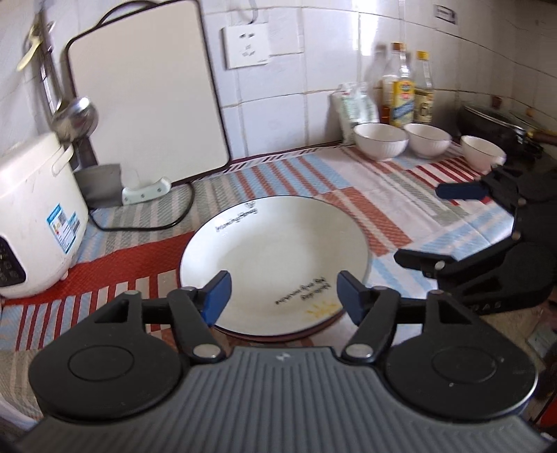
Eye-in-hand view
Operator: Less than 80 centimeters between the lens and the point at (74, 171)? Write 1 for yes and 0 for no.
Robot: 1
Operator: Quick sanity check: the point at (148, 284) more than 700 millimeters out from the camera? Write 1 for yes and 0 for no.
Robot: 0
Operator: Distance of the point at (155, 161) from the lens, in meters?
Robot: The depth is 0.453 meters.
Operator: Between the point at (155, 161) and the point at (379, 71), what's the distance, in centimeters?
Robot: Somewhere around 57.0 centimeters.
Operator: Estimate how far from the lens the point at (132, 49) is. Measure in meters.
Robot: Depth: 0.337 meters.
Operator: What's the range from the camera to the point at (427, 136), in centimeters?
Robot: I'd estimate 54.4 centimeters.
